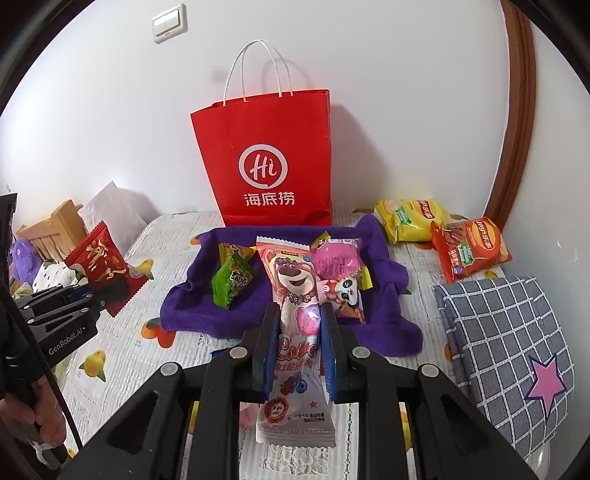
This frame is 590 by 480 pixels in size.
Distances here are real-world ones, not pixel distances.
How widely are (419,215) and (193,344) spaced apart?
0.473 metres

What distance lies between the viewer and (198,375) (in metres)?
0.066

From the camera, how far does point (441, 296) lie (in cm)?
29.8

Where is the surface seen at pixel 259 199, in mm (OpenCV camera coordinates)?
(-74, -96, 406)

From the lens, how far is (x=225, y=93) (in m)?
0.368

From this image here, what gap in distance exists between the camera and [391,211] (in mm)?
419

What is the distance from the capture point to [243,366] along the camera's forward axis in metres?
0.070

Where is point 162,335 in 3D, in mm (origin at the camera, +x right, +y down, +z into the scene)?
(-225, 137, 302)

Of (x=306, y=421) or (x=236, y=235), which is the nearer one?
(x=306, y=421)

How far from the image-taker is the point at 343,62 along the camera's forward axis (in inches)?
12.43

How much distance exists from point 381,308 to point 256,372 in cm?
26.9

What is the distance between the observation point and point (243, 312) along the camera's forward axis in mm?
329

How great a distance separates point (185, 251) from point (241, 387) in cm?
45.6

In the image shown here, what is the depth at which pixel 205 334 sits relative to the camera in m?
0.304

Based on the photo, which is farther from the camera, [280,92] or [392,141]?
[392,141]

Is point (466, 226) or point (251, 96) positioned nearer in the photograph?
point (466, 226)

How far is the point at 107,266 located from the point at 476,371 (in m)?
0.419

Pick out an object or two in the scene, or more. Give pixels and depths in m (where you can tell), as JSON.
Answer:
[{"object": "red paper bag", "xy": [269, 163], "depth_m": 0.353}, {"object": "purple towel", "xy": [391, 295], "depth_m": 0.299}, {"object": "red snack packet", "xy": [101, 266]}, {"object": "pink-and-white bear packet", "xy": [295, 314], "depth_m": 0.107}, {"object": "panda packet", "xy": [347, 295], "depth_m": 0.282}, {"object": "green packet", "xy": [231, 281], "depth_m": 0.322}]
